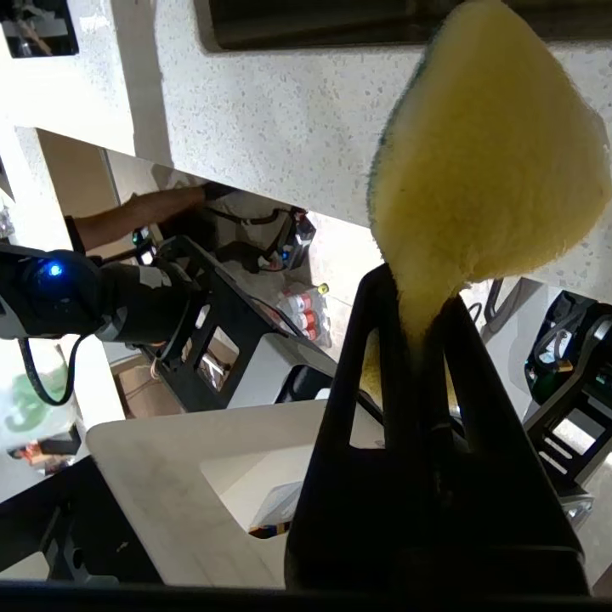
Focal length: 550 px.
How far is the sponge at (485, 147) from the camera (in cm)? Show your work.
Real size: about 5.2 cm
Opposite edges: (371, 230), (574, 84)
Size in pixels = sqrt((574 - 371)^2 + (230 - 84)^2) = 250 px
Distance = focal length * real size / size in pixels = 550 * 5.2 / 250 = 11.4 cm
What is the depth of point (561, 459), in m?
0.83
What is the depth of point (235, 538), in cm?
27.1
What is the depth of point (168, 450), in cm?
30.5
